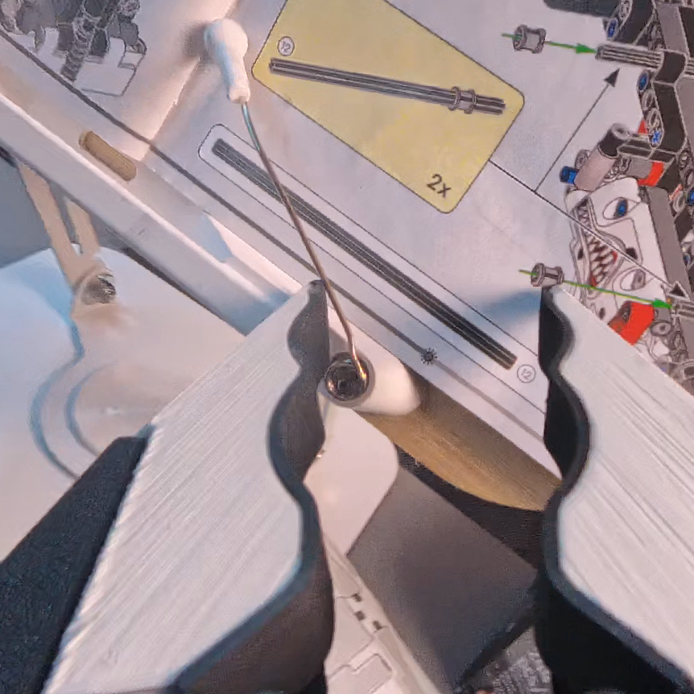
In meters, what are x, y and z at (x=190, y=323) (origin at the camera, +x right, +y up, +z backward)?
(-0.082, 0.012, -0.377)

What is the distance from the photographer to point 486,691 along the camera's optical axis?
25.7 centimetres

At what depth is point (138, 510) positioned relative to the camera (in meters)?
0.08

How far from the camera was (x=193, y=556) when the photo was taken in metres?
0.08

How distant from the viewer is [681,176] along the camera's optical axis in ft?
0.44

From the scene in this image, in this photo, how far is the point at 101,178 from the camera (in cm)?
16.8

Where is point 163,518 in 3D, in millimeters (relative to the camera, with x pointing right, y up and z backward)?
(-21, -21, -83)

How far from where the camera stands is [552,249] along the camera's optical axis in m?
0.14

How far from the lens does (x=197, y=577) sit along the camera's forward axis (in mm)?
75

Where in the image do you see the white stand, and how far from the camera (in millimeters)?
[2, 103], 175 millimeters

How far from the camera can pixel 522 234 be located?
5.79 inches
